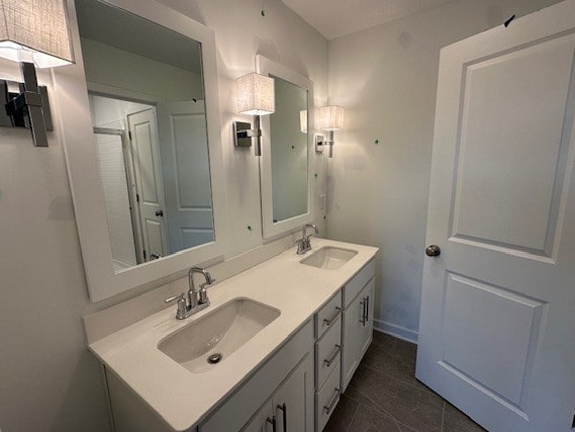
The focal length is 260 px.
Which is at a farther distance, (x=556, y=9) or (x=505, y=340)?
(x=505, y=340)

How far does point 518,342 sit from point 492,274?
322mm

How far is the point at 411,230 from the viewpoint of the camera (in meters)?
1.99

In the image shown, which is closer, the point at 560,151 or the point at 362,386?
the point at 560,151

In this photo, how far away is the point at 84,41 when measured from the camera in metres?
0.87

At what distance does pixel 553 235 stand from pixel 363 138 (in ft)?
4.43

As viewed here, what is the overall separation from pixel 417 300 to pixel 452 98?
4.81 ft

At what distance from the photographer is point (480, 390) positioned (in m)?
1.40

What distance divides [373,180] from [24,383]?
2.13 meters

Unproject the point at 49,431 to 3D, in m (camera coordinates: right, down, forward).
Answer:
(-0.77, 0.70, 0.88)

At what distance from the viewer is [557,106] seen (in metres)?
1.03

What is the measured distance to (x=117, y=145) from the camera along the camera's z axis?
3.30ft

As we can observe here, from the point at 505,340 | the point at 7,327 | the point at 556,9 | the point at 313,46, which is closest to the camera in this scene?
the point at 7,327

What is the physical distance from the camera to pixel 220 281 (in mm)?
1387

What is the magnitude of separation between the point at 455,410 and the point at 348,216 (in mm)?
1436

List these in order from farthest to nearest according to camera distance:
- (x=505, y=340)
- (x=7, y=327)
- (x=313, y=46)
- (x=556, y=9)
1. (x=313, y=46)
2. (x=505, y=340)
3. (x=556, y=9)
4. (x=7, y=327)

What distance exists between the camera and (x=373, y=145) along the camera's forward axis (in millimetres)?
2075

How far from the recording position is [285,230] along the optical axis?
1825 millimetres

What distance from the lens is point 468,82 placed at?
4.24 feet

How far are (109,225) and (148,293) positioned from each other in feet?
1.04

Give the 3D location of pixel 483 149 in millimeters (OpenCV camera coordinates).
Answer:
(956, -326, 1257)

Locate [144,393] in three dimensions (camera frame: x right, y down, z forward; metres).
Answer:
(-0.39, 0.48, 0.73)

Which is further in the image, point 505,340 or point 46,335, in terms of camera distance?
point 505,340
